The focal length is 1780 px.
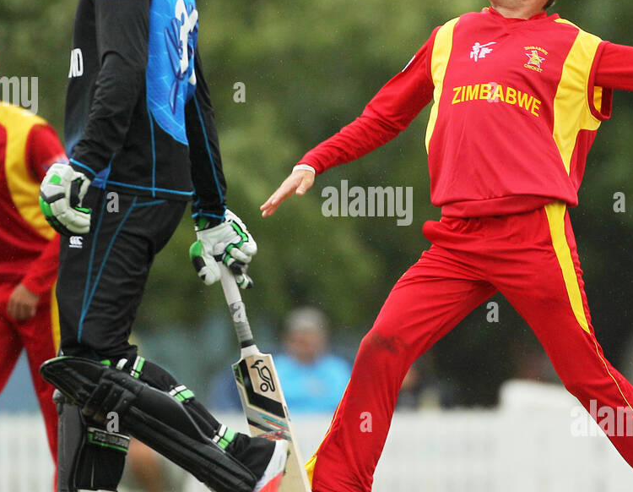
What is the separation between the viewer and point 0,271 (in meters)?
8.32

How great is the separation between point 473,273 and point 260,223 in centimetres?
1054

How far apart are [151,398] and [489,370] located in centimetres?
1660

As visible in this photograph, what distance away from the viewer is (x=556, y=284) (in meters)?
6.57

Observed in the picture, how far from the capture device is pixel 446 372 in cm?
2178

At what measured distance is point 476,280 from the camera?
673cm

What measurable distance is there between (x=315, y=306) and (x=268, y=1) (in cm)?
320

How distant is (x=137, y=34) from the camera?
602 cm

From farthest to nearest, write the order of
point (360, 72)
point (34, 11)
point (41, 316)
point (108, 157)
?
point (360, 72) > point (34, 11) > point (41, 316) > point (108, 157)

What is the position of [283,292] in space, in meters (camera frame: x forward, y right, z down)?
(17.94, -0.33, 0.47)

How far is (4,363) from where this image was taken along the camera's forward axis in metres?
8.43

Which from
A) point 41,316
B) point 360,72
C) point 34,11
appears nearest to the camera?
point 41,316

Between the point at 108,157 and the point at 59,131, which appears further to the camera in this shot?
the point at 59,131

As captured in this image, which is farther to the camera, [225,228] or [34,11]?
[34,11]

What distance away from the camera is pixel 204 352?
964 inches

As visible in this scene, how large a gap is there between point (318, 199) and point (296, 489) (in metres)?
11.9

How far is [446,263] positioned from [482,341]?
15.3m

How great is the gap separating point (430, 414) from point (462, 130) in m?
6.82

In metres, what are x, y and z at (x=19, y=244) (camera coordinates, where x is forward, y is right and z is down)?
(8.31, -1.37, -0.01)

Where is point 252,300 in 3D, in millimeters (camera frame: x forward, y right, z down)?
(17855, -637, 544)

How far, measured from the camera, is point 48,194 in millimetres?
5828

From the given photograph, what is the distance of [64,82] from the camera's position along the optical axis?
15.9m
